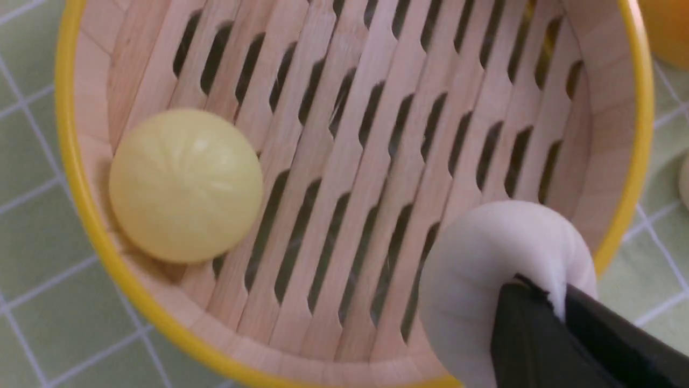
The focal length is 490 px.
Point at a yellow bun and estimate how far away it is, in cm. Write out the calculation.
Position in the image: (185, 171)
Edge pixels: (150, 118), (221, 253)
Apparent size = √((221 − 150)² + (253 − 118)²) = 153 px
Physical size ≈ 5.7 cm
Distance from the camera = focal length × physical size ÷ apparent size = 490 × 5.7 ÷ 153 = 18.3 cm
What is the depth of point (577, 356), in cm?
9.0
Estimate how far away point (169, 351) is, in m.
0.228
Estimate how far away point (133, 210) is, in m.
0.177
